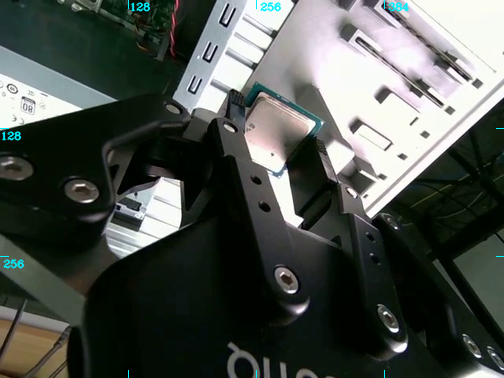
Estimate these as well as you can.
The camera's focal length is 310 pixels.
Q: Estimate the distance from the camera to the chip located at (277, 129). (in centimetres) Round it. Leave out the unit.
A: 15
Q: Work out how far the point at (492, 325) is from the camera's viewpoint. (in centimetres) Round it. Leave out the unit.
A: 115
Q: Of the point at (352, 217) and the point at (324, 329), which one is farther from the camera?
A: point at (352, 217)
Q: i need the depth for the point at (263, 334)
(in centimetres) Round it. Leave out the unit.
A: 6
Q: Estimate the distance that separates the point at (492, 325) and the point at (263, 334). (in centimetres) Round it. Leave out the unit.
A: 149
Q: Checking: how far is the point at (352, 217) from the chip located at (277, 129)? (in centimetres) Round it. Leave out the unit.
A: 6
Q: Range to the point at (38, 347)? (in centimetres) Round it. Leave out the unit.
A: 96
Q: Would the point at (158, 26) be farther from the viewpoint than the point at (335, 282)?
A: Yep
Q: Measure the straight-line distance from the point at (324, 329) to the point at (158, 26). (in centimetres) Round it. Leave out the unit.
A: 33
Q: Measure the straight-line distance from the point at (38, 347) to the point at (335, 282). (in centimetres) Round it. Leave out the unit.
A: 120
